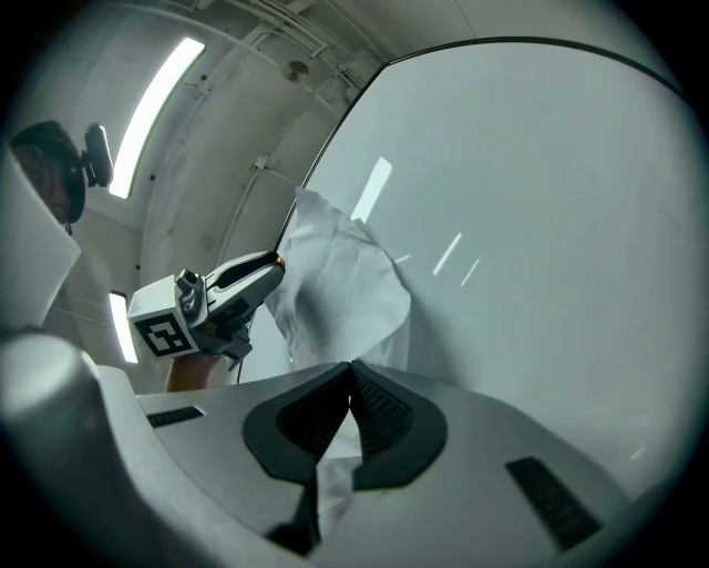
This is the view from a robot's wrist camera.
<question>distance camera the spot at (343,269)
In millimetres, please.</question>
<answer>Approximately 193 millimetres</answer>
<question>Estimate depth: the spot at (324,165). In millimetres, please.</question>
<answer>Approximately 290 millimetres</answer>
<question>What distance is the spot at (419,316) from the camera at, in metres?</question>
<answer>Approximately 0.127 metres</answer>
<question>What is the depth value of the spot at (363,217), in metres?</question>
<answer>Approximately 0.190 metres</answer>
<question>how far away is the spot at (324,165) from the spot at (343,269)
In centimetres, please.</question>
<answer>Approximately 23.6 centimetres</answer>
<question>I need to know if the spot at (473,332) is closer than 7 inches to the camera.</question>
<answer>Yes</answer>
